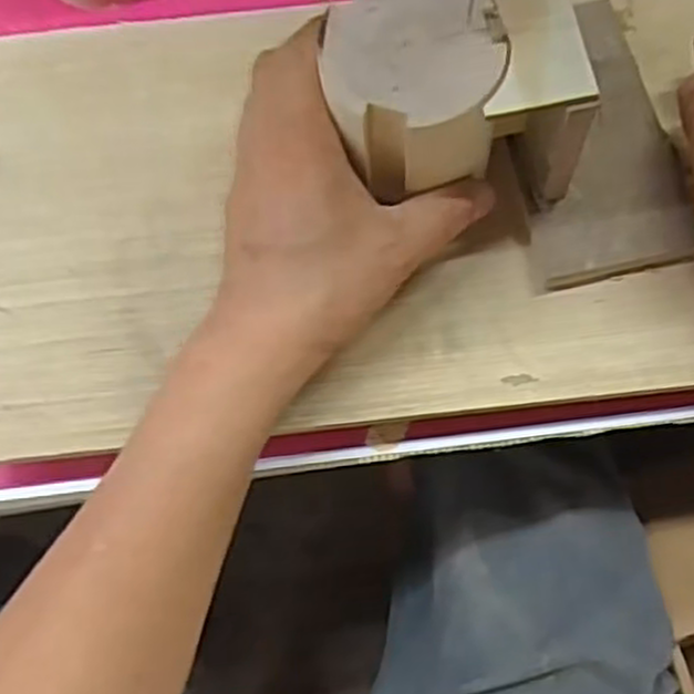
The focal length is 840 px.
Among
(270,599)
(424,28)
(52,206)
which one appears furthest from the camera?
(270,599)

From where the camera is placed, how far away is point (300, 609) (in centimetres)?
107.3

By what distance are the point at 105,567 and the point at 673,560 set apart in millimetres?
417

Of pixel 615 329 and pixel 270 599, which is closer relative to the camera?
pixel 615 329

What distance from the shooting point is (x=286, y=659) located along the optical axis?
1.053m

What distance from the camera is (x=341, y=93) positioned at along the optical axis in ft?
1.170

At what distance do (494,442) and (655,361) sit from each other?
0.297ft

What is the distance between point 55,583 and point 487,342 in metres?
0.225

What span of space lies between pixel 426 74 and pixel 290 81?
2.37 inches

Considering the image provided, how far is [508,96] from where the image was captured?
0.351 meters

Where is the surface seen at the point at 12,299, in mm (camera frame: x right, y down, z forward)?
(-171, -23, 443)

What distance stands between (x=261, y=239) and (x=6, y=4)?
11.10 inches

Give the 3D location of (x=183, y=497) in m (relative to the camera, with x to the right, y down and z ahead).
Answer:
(-0.064, 0.060, 0.328)

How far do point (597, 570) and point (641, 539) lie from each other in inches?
1.84

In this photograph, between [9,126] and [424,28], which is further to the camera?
[9,126]

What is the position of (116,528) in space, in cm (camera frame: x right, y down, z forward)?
(-8.8, 7.0, 32.1)

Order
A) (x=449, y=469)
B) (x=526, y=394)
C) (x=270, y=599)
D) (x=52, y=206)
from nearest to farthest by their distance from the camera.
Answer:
1. (x=526, y=394)
2. (x=52, y=206)
3. (x=449, y=469)
4. (x=270, y=599)

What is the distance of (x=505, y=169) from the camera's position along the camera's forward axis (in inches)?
17.01

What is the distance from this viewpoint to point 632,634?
485mm

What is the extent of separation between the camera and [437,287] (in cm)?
43.0

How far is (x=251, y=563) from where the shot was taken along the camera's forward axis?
1.065 metres

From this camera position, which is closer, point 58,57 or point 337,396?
point 337,396

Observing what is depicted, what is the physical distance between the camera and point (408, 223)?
0.381 m
